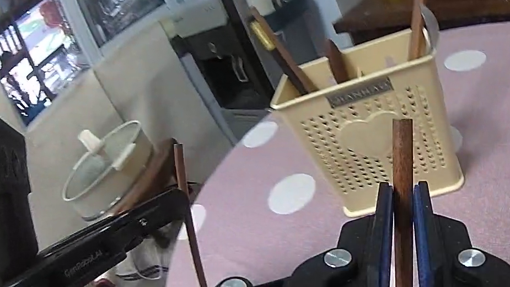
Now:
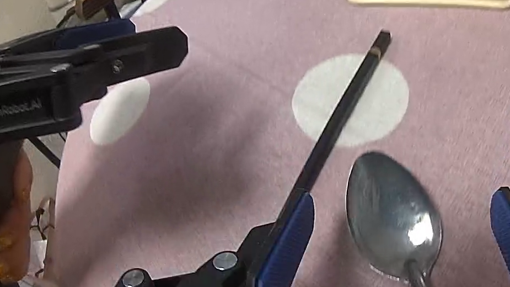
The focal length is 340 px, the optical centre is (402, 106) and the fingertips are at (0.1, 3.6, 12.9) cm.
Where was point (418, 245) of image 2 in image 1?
out of view
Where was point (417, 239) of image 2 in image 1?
out of view
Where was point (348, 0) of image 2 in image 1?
[346, 214]
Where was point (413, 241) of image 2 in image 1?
out of view
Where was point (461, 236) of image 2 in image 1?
out of view
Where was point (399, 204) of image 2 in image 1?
out of view
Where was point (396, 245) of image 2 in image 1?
out of view
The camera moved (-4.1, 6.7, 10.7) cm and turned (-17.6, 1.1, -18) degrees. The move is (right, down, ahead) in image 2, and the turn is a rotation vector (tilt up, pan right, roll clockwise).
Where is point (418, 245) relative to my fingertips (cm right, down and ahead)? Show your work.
In image 1: out of view, so can't triangulate
Estimated depth ~ 13.0 cm
Right of the camera ~ 0.6 cm
Down from the camera ~ 5.7 cm
Offset = (right, down, depth) - fingertips = (0.6, 5.7, 13.0) - (0.1, 3.6, 12.9) = (0.5, 2.1, 0.1) cm
Is that point where the fingertips would close? no
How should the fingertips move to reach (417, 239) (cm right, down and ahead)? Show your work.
In image 1: out of view, so can't triangulate
Estimated depth ~ 13.1 cm
Right of the camera ~ 0.6 cm
Down from the camera ~ 5.4 cm
Offset = (right, down, depth) - fingertips = (0.6, 5.4, 13.1) - (0.1, 3.6, 12.9) = (0.5, 1.8, 0.2) cm
Is that point where the fingertips would close? maybe
